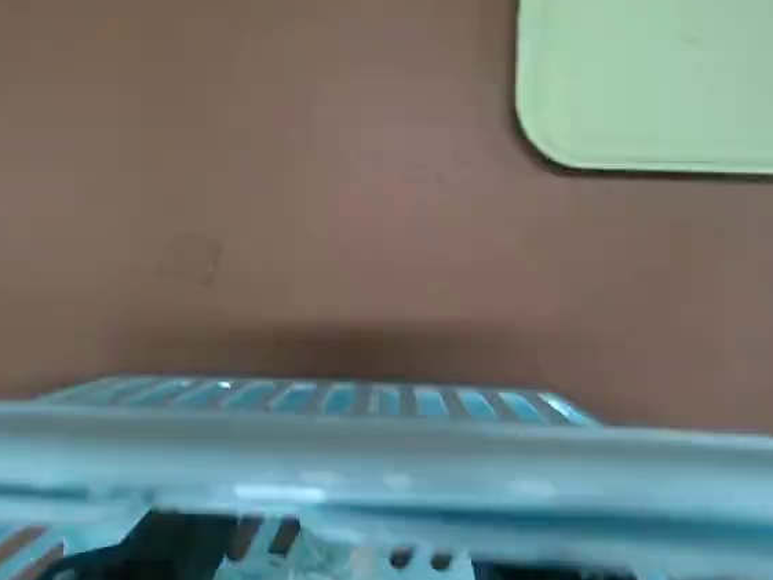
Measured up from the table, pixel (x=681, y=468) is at 18 cm.
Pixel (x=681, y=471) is 18 cm above the table.
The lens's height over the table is 26 cm.
